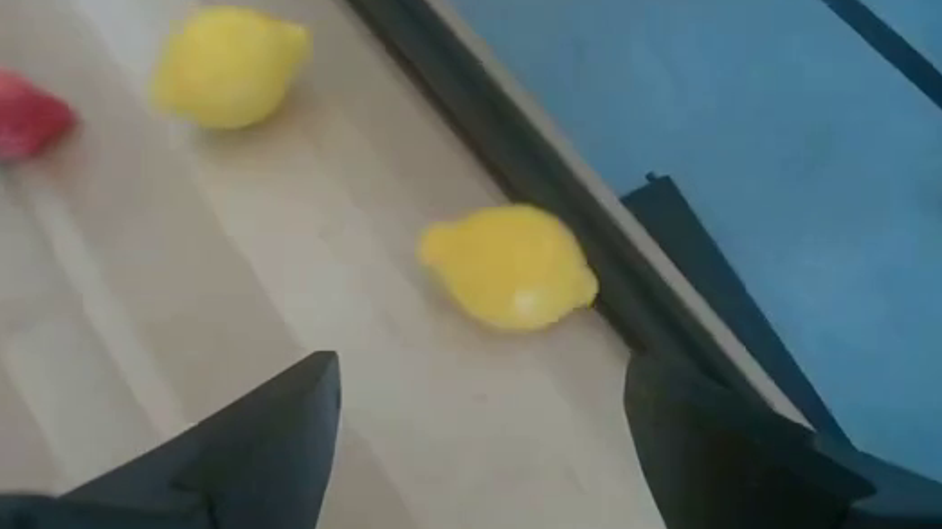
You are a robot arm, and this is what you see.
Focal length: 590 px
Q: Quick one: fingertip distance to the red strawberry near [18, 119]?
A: Something like 0.219 m.
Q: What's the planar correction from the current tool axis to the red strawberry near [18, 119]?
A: The gripper should go 0.167 m left and 0.043 m up.
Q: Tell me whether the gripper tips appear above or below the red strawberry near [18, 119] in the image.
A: In the image, the gripper tips are below the red strawberry near [18, 119].
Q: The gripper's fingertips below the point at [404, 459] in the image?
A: No.
